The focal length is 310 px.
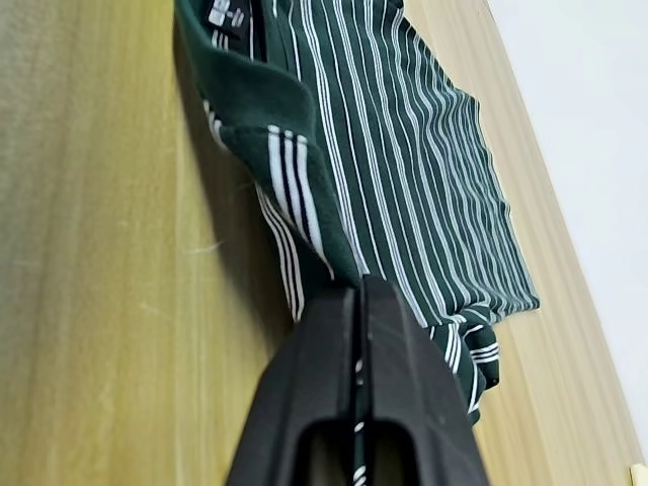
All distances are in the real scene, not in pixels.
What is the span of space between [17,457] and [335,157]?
0.182m

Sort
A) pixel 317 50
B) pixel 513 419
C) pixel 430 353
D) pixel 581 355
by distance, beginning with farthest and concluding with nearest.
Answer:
1. pixel 581 355
2. pixel 513 419
3. pixel 317 50
4. pixel 430 353

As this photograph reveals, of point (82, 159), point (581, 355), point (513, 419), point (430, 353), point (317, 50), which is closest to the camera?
point (430, 353)

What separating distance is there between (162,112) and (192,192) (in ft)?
0.115

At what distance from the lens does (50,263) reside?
0.091 m

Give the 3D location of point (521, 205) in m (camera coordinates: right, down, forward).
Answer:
(0.295, -0.087, 0.476)

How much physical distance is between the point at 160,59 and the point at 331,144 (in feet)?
0.309

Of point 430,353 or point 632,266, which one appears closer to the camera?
point 430,353

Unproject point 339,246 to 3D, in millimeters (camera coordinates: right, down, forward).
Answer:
(3, -4, 92)

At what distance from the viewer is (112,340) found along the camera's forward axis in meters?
0.099

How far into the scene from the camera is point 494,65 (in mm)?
576

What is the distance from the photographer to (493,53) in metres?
0.595

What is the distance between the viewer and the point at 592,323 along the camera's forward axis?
567 millimetres

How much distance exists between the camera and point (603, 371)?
539 millimetres

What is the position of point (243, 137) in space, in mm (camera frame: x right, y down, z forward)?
(-30, -42, 104)

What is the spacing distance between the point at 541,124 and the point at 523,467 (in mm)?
668

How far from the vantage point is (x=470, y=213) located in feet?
1.058

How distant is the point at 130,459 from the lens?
0.097 metres

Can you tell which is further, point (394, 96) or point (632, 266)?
point (632, 266)

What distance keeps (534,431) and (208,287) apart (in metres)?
0.348

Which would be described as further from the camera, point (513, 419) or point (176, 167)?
point (513, 419)

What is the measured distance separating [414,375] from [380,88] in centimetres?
24.7

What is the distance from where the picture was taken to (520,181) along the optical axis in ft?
1.648
